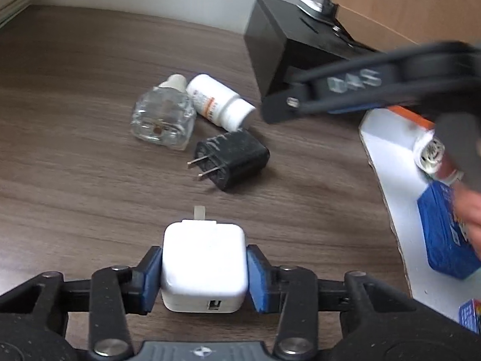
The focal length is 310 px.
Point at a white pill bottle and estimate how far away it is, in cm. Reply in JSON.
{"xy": [219, 102], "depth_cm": 25.0}
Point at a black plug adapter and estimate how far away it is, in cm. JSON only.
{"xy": [233, 160], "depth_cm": 21.3}
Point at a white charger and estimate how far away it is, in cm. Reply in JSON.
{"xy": [204, 266], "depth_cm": 13.6}
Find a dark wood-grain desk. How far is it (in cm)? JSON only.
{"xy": [17, 168], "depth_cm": 18.9}
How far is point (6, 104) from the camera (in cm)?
22.8
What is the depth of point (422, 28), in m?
0.310
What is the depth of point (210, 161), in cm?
21.7
